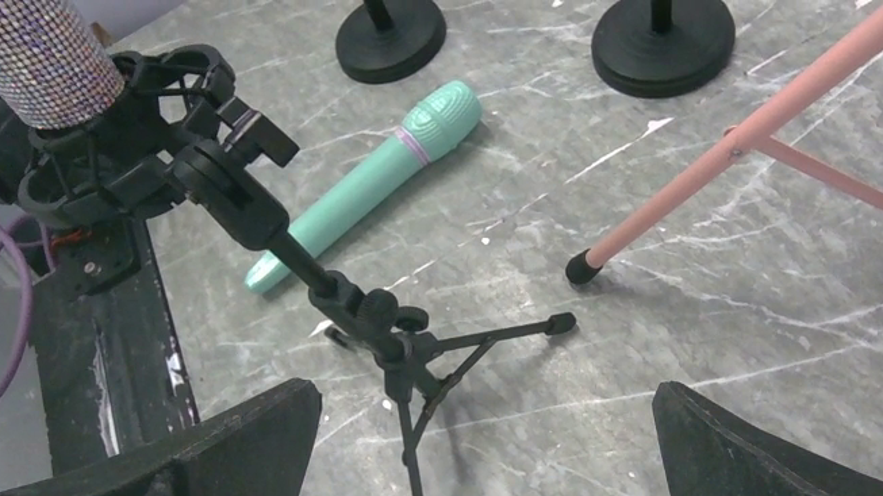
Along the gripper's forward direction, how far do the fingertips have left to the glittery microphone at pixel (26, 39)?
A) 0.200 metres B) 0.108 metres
B)
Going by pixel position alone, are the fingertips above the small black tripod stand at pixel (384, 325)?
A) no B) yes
A)
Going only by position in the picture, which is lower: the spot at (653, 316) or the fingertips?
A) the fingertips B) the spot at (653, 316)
A)
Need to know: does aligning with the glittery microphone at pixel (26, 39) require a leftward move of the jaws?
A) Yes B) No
A)
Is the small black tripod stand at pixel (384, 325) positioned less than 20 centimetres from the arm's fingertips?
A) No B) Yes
B)
